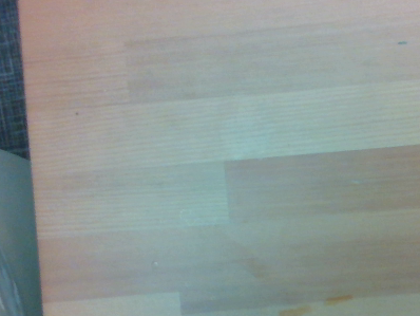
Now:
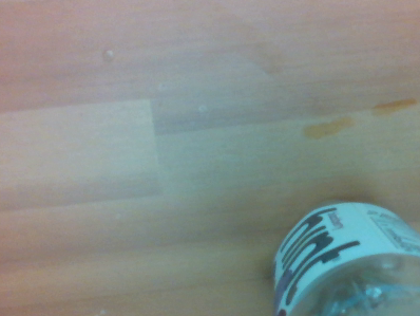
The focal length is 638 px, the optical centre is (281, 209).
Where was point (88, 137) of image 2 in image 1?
out of view
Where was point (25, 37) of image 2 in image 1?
[104, 252]
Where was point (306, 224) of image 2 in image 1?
out of view
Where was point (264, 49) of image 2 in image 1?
[253, 261]
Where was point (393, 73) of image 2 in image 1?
[337, 278]
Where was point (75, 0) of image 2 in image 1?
[136, 230]
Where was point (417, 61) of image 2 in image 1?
[352, 271]
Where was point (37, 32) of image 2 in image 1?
[112, 249]
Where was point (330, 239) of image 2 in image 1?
out of view
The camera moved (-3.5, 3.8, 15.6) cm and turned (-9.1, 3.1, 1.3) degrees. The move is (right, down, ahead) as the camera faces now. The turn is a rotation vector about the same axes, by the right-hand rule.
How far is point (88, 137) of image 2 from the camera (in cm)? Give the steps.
In image 1: out of view, so can't triangulate
Depth by eye ≈ 28.8 cm
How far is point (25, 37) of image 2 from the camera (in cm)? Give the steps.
In image 1: (104, 252)
Lens distortion: small
Corrected for the turn = (104, 252) rotated by (9.1, -3.1, -1.3) degrees = (66, 155)
Disparity in y = 155 − 37 = 118 px
Pixels from centre = 155 − 209 = -54 px
Depth = (focal length × move down − pixels from centre × move ahead) ÷ disparity = (638 × 3.8 − (-54) × 15.6) ÷ 118 = (2424.4 − (-842.4)) ÷ 118 = 3266.8 ÷ 118 = 27.7 cm
